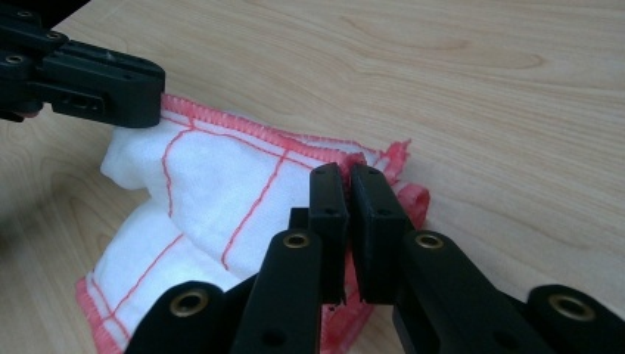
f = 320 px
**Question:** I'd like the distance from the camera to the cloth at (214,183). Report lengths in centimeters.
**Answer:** 13.2 cm, roughly.

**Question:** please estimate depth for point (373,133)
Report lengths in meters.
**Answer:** Approximately 0.178 m.

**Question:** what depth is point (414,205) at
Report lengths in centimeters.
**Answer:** 12.2 cm, roughly.

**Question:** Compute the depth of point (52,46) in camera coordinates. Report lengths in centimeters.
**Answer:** It's 12.7 cm away.

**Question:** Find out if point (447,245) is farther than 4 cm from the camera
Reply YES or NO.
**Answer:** YES

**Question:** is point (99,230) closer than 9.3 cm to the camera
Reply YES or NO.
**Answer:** NO

